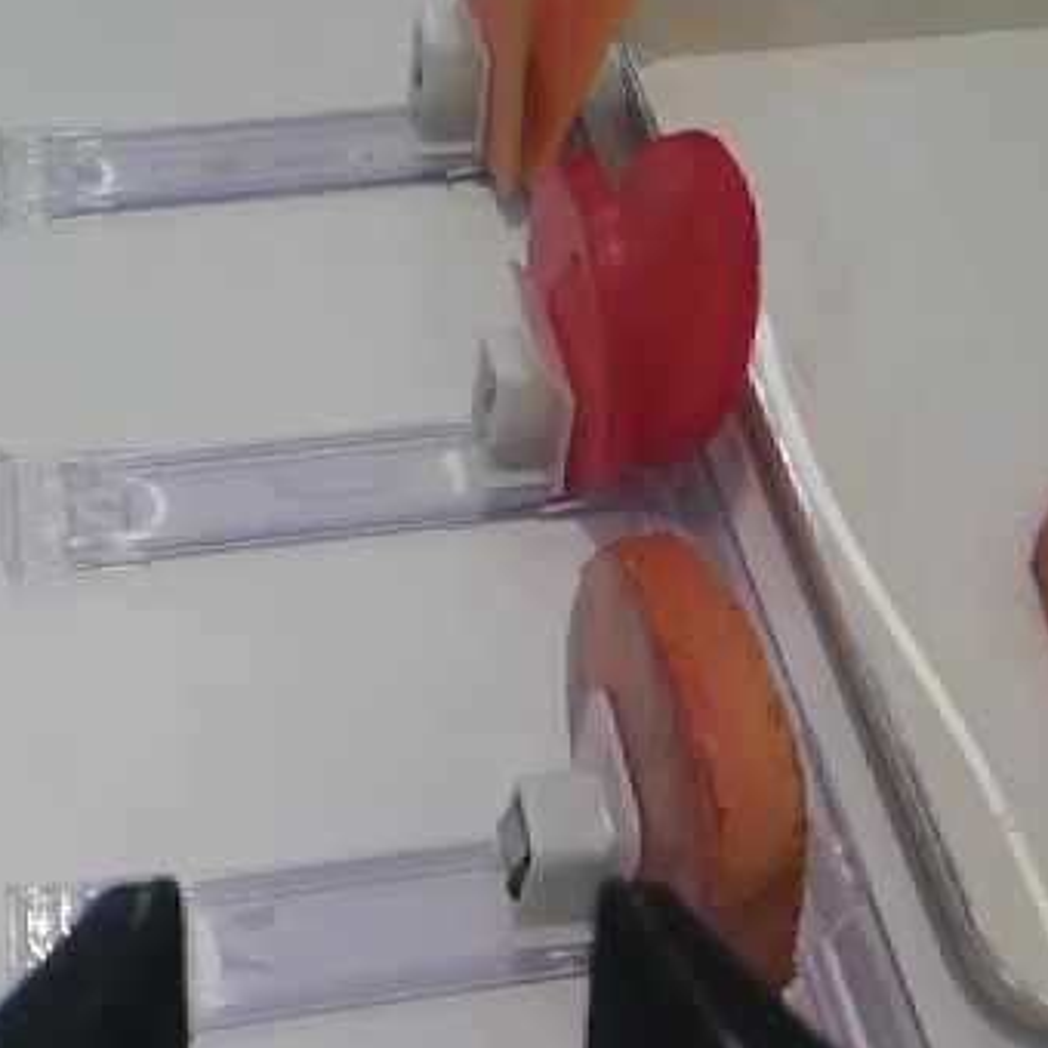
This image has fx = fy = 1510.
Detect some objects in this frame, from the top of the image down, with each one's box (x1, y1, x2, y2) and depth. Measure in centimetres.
1. red toy food slice: [527, 133, 761, 490]; 34.8 cm
2. red toy food slice: [567, 533, 808, 989]; 24.6 cm

